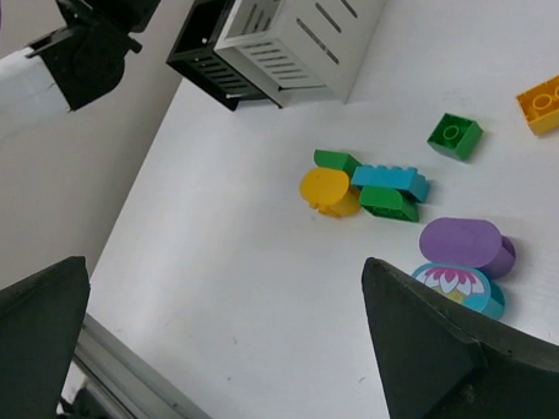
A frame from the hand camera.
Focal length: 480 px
Which way, right or left, should you tell someone standing behind the camera and facing the same way to turn so the green lego seen at 456,136 is straight ahead?
[a] left [b] right
b

When passing the small green brick seen at 325,158 over to the purple lego seen at 465,241, does the object travel rightward in the photo?
[a] yes [b] no
a

Were the photo printed and hung upside down on a wall, which of the purple lego seen at 465,241 or the small green brick seen at 325,158 would be seen nearer the floor?
[a] the purple lego [b] the small green brick
b

If this picture were rotated 180 degrees, would the purple lego seen at 465,241 end up to the right or left of the small green brick seen at 325,158?
[a] left [b] right
a

If the camera rolled a half turn around its lens axis, which side of the image would the green lego seen at 456,136 be on, left or right?
[a] right [b] left
b

